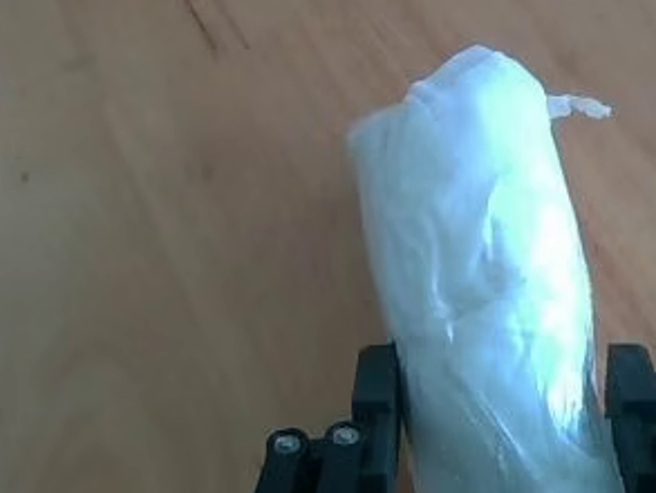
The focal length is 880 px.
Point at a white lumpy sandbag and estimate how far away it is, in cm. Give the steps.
Location: (471, 227)
Edges: (382, 297), (588, 286)
Apparent span = sqrt((588 - 382)^2 + (297 - 286)^2) = 206 px
True span: about 4.0 cm
Distance = focal length * true span / apparent span = 880 * 4.0 / 206 = 17.1 cm
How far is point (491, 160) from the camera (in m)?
0.176
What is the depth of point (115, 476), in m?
0.199
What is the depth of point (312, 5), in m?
0.260
